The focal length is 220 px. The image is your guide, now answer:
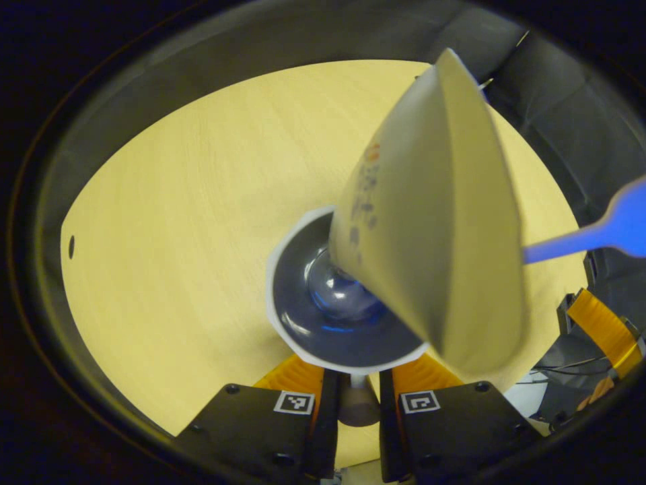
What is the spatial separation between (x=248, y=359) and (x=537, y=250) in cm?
46.8

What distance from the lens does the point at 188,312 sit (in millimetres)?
221

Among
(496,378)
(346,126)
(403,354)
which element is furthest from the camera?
(346,126)

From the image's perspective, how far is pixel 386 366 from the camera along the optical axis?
0.254 ft

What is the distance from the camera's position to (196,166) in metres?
0.272

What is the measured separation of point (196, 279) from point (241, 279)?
2.70 inches

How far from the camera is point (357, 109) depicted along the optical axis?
0.290 m

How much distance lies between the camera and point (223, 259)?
0.236 meters

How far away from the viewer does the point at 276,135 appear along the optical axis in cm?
27.9

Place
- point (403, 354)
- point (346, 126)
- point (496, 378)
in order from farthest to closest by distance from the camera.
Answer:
point (346, 126) > point (496, 378) > point (403, 354)

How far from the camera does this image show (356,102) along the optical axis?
29.6 cm

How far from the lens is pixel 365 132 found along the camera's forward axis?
0.911 ft

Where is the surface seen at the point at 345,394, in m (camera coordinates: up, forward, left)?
(-0.086, 0.081, -0.007)

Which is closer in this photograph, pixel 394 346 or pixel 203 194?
pixel 394 346

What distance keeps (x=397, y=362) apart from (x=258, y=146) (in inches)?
12.74

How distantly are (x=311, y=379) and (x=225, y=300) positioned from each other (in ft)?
0.575

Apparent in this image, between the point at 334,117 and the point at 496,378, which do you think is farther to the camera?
the point at 334,117

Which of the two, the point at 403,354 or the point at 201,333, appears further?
the point at 201,333

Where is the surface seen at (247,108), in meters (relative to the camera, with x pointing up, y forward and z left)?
(0.274, 0.299, 0.151)

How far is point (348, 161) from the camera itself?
10.48 inches

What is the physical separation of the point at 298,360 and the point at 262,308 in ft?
0.409

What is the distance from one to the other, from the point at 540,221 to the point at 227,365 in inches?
22.92

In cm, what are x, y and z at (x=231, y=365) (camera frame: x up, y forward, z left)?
(-16.7, 20.3, 12.1)
